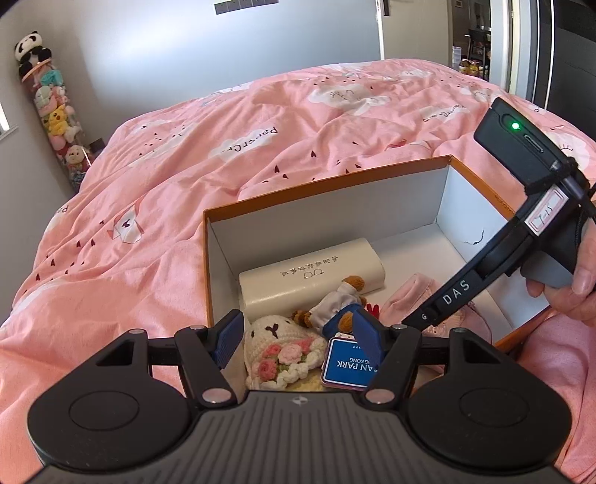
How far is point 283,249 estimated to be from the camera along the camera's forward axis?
32.4cm

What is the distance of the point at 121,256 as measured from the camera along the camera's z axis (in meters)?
0.376

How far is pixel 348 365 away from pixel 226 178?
0.403 meters

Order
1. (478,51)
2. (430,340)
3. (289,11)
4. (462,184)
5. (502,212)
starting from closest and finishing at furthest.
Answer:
(430,340) → (502,212) → (462,184) → (289,11) → (478,51)

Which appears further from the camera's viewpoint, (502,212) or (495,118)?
(502,212)

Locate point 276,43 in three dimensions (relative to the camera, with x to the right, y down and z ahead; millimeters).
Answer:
(-165, -1466, 1572)

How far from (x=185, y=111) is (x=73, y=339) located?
3.161 feet

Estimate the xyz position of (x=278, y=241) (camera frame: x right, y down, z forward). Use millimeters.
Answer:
(-23, -9, 314)

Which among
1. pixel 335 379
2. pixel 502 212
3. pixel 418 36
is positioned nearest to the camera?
pixel 335 379

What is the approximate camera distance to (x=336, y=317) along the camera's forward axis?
0.229 meters

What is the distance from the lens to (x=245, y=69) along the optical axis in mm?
1660

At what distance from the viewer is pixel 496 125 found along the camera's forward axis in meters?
0.115

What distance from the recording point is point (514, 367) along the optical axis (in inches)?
2.24

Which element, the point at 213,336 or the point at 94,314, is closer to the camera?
the point at 213,336

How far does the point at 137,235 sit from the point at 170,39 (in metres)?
1.801

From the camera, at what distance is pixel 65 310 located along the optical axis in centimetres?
23.4

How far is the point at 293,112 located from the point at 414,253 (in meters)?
0.501

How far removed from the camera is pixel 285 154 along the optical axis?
1.697 feet

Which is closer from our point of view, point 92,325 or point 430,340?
point 430,340

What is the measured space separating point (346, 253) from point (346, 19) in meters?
2.115

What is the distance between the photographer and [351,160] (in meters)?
0.465

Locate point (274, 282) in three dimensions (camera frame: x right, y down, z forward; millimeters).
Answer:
(-27, 35, 297)

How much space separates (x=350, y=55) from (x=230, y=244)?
2.120 metres
